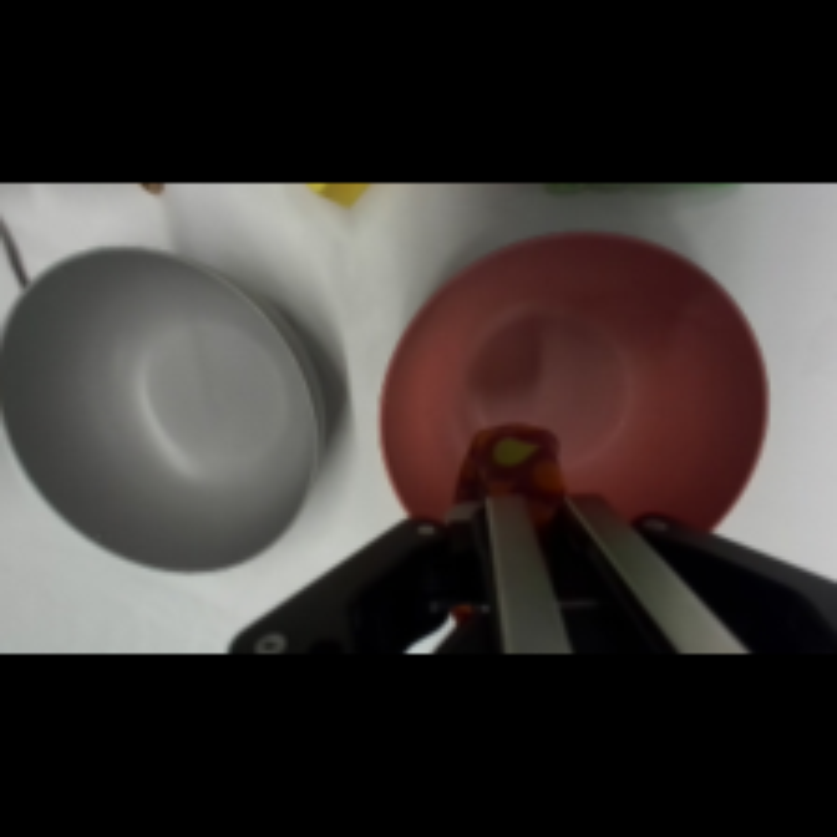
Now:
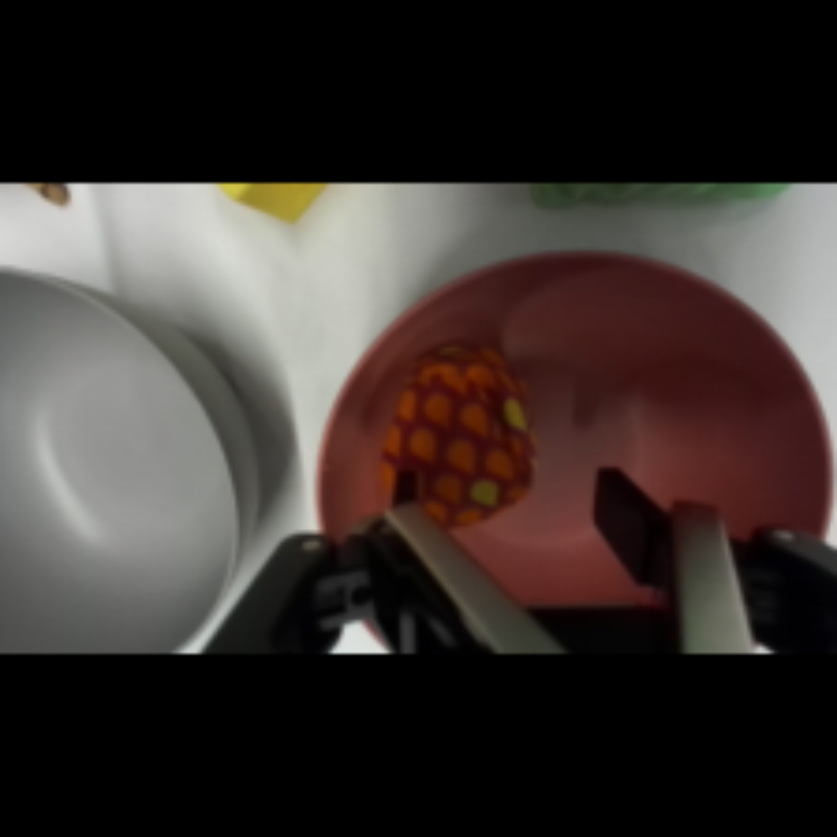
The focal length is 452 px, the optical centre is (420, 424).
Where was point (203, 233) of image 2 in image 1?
[275, 216]
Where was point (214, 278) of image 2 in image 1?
[284, 253]
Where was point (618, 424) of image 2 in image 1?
[609, 372]
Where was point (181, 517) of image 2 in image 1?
[253, 451]
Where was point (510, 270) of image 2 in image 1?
[528, 251]
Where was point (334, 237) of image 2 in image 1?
[383, 220]
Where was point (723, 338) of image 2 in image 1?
[686, 302]
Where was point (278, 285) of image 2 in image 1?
[336, 260]
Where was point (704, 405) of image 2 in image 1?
[675, 355]
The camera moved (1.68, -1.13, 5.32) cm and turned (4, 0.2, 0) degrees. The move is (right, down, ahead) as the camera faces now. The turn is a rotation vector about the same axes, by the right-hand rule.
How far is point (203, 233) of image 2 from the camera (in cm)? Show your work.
Match in image 1: (275, 216)
Lens distortion: small
Corrected for the turn = (275, 216) rotated by (-4, -0.2, 0) degrees = (277, 253)
Shift in x = 277 − 203 = 74 px
Pixels from centre = 277 − 420 = -143 px
Depth = (focal length × move right − pixels from centre × move ahead) ÷ shift = (452 × 1.68 − (-143) × 5.32) ÷ 74 = (759.36 − (-760.76)) ÷ 74 = 1520.12 ÷ 74 = 20.5 cm
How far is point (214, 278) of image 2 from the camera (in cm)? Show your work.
Match in image 1: (284, 253)
Lens distortion: small
Corrected for the turn = (284, 253) rotated by (-4, -0.2, 0) degrees = (285, 288)
Shift in x = 285 − 214 = 71 px
Pixels from centre = 285 − 420 = -135 px
Depth = (focal length × move right − pixels from centre × move ahead) ÷ shift = (452 × 1.68 − (-135) × 5.32) ÷ 71 = (759.36 − (-718.2)) ÷ 71 = 1477.56 ÷ 71 = 20.8 cm
